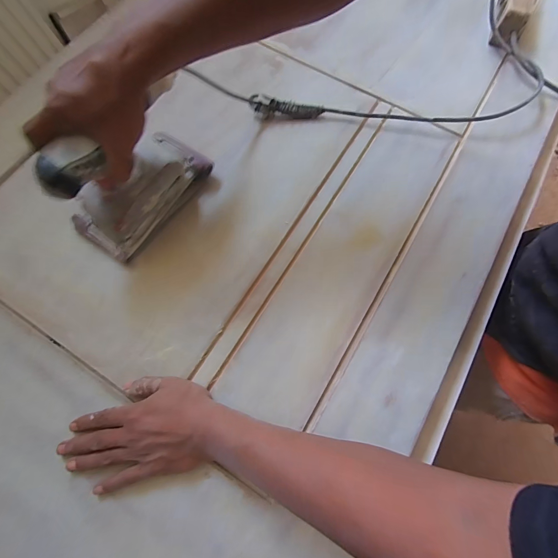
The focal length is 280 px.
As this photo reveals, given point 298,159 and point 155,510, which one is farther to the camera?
point 298,159

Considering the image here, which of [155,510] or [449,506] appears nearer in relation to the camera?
[449,506]

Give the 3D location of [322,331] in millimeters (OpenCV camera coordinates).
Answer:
(59, 71, 385)

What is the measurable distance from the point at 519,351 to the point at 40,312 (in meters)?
0.71

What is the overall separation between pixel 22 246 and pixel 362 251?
489 mm

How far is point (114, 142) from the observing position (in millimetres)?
288

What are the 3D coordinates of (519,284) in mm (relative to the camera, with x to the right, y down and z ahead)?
(347, 8, 411)

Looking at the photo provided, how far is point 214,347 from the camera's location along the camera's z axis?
375 millimetres

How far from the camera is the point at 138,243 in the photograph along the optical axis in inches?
15.86

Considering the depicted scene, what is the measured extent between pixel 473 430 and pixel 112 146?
163.6cm

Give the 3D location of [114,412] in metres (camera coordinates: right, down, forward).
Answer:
(-0.189, 0.153, 0.327)

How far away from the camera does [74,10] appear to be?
1.04m

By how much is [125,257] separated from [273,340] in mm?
237

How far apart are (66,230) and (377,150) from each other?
0.49 metres

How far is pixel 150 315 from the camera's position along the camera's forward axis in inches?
15.25

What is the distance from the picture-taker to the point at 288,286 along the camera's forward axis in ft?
1.31

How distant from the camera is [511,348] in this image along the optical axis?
473mm

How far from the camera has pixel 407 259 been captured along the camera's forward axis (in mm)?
408

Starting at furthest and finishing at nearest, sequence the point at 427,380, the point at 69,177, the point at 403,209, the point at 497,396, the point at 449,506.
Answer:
the point at 497,396 > the point at 403,209 > the point at 427,380 > the point at 69,177 > the point at 449,506

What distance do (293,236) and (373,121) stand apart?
25.0 centimetres

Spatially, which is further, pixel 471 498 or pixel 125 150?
pixel 125 150

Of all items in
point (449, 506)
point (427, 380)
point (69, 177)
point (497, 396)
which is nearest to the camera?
point (449, 506)

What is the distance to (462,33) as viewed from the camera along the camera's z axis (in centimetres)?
54.0
